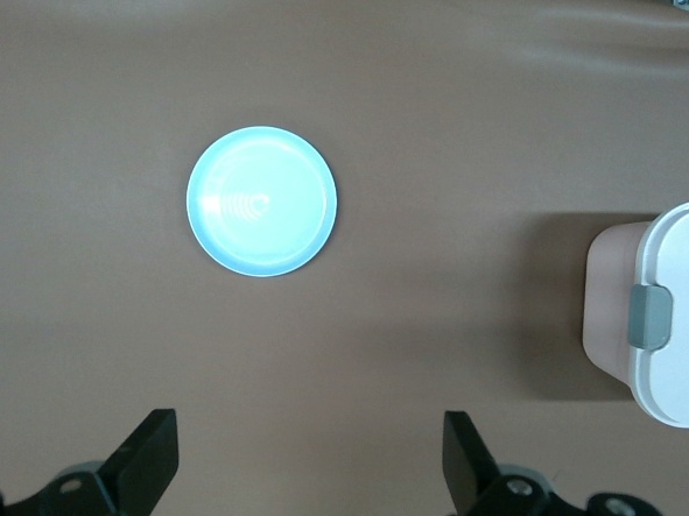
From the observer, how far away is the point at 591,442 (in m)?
0.629

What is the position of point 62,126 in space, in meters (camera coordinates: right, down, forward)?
(-0.351, -0.164, 0.555)

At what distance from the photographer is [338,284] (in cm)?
59.1

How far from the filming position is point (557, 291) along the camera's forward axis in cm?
61.2

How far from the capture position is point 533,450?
2.044ft

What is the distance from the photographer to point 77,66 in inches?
21.75

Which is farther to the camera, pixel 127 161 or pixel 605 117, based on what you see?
pixel 605 117

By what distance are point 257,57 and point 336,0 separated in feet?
0.403

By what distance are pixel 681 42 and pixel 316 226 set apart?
53.9 cm

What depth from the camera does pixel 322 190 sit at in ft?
1.872

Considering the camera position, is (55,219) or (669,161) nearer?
(55,219)

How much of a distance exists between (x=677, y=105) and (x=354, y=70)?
43.5cm

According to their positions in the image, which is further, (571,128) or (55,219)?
(571,128)

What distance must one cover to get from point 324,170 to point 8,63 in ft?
1.336

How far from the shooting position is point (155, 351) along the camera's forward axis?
0.579 m

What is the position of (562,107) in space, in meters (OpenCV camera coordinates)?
(0.287, -0.198, 0.598)

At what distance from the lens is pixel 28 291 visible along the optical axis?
1.848ft

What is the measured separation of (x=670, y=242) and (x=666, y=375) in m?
0.137

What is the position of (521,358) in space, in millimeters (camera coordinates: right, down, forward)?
(241, 137, 614)

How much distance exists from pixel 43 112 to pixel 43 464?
0.452 meters

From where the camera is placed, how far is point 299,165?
0.572m
